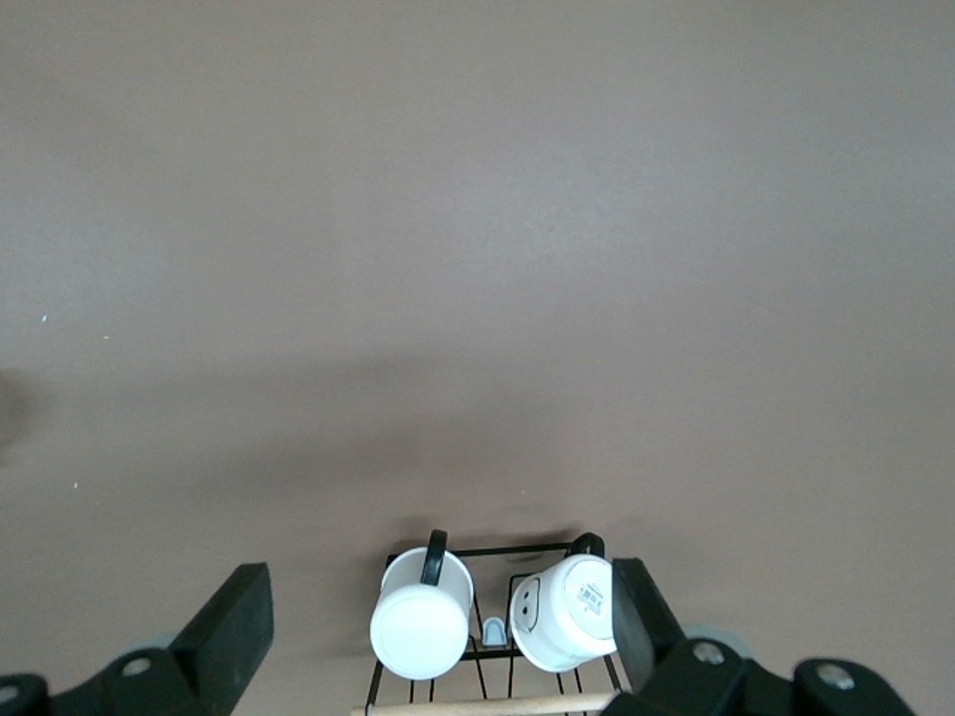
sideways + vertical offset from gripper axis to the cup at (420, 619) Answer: Left 1.6 in / down 8.3 in.
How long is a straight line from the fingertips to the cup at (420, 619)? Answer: 15.4 in.
